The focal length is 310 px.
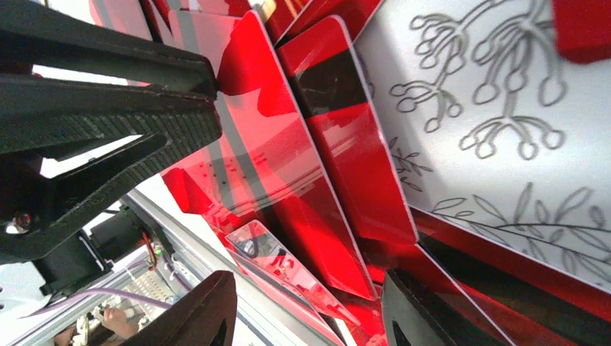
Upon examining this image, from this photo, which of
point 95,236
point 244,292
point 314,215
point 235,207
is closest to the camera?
point 314,215

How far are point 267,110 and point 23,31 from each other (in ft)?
0.204

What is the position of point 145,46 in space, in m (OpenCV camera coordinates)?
(-0.047, -0.037, 0.089)

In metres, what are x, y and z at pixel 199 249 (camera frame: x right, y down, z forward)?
(-0.109, 0.074, 0.311)

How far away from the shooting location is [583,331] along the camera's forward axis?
0.202ft

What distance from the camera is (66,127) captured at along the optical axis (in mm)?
70

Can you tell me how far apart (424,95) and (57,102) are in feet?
0.257

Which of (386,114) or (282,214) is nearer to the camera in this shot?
(386,114)

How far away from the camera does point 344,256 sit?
0.331ft

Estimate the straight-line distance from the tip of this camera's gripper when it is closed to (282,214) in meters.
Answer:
0.031

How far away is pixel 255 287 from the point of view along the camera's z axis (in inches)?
9.62

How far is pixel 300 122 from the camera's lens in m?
0.082

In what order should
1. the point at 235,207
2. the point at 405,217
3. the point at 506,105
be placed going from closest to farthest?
the point at 506,105 → the point at 405,217 → the point at 235,207

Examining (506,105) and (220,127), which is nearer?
(506,105)

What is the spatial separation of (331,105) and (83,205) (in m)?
0.082

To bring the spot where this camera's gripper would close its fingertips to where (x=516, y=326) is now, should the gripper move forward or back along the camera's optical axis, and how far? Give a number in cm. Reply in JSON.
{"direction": "back", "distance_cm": 2.3}

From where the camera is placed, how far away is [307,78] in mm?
73

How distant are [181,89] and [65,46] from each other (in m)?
0.031

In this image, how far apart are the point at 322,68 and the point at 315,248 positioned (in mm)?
66

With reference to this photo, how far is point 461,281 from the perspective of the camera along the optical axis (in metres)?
0.078

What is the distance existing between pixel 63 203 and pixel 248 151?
6.0 cm

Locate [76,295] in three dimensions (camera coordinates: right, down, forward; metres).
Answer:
(-0.301, 0.157, 0.400)

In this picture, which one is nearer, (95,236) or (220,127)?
(220,127)

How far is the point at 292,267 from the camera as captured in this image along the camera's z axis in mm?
139

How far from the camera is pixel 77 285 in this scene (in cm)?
39.3

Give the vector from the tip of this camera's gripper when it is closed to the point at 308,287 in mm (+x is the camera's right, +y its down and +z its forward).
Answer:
(-1, 16, 43)

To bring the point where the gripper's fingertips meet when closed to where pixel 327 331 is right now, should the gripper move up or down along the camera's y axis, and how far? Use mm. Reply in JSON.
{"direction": "down", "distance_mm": 52}
